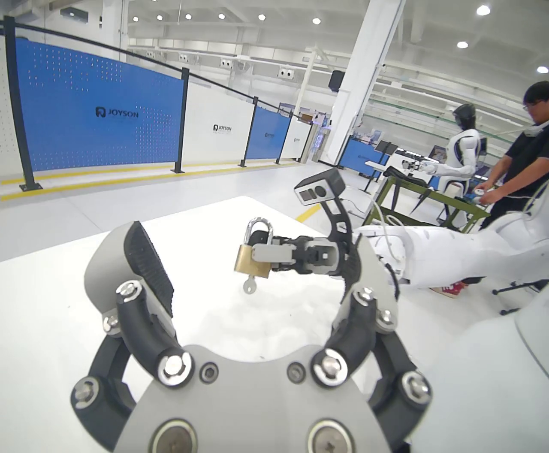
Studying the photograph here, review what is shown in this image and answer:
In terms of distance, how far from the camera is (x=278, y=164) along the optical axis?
15.046ft

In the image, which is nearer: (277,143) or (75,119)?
(75,119)

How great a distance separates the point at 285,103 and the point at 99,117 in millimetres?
5319

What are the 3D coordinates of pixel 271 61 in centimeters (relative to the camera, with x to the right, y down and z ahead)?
(32.0, -455.3, 541.4)

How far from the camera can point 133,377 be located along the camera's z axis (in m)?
0.25

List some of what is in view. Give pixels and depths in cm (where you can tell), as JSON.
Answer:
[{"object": "lock", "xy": [251, 262], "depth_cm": 24.6}, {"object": "key", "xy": [249, 285]}]

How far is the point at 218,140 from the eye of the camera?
300.2 centimetres

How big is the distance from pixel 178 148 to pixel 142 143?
0.47 metres

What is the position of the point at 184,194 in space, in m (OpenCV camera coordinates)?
(-0.780, -0.356, 2.112)

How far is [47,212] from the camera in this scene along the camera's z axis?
1.30m

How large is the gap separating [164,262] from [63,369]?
0.764 feet

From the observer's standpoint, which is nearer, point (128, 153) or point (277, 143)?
point (128, 153)

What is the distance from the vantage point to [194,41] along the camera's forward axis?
218.00 inches

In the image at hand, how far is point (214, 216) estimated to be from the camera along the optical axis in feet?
2.17

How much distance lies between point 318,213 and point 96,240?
8.307 feet

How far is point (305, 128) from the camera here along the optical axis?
495.7 cm

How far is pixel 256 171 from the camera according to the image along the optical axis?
3630 mm

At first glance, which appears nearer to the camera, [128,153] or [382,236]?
[382,236]
